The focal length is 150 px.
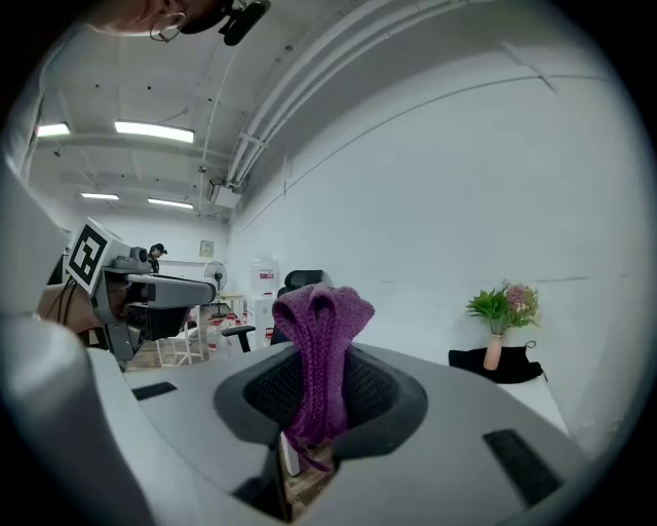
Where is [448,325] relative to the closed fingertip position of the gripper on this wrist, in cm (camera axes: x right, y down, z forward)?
(55.7, 22.5, 46.4)

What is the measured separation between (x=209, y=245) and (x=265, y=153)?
132.32 inches

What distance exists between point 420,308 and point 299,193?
1.51 metres

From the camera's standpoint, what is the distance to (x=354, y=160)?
1.04 meters

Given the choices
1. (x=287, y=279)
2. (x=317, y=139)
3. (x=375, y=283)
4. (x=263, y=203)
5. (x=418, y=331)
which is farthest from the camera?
(x=263, y=203)

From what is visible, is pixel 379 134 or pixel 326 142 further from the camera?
pixel 326 142

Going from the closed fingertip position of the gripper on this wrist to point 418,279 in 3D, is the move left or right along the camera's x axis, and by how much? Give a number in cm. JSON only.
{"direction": "right", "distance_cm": 45.8}

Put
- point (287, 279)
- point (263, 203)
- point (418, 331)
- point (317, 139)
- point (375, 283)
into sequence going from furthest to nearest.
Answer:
point (263, 203) → point (317, 139) → point (287, 279) → point (375, 283) → point (418, 331)

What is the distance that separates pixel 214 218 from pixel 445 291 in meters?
5.86

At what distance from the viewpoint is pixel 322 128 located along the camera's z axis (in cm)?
136.5

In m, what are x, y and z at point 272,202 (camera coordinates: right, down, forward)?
(-0.768, -0.864, 2.052)

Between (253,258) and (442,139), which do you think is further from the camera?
(253,258)

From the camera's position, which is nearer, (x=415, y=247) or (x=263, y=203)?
(x=415, y=247)

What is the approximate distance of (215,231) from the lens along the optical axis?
4355 millimetres

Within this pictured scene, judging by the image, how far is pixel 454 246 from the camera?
582 mm

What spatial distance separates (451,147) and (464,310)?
0.82 m

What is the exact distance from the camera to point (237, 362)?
74mm

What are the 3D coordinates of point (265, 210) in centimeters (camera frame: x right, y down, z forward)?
(-95.1, -83.2, 224.1)

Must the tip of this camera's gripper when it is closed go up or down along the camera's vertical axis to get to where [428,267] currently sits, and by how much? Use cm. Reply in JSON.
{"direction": "up", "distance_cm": 3.5}

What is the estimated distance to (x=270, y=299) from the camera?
1.65 m

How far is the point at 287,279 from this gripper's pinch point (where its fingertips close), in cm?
119.5

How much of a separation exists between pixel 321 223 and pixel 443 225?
0.89m

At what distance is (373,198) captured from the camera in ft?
3.00

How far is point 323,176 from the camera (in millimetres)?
1284

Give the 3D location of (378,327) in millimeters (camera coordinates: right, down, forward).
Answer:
(297, 366, 834)

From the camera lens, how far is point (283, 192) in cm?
181.7

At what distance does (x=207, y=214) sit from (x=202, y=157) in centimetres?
283.4
